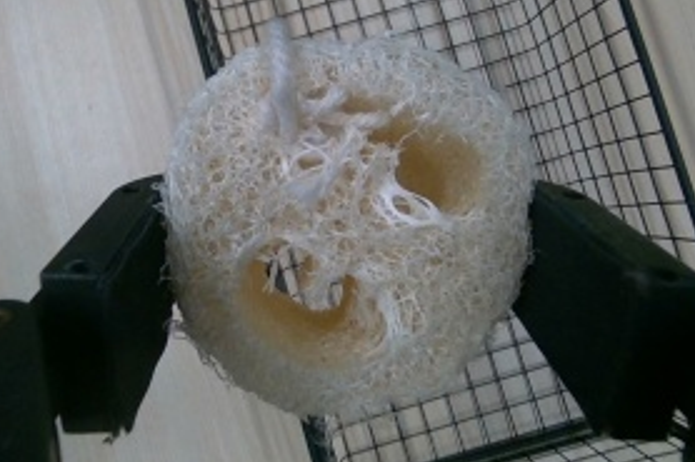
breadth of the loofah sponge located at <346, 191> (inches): 2.0
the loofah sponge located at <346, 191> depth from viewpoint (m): 0.069
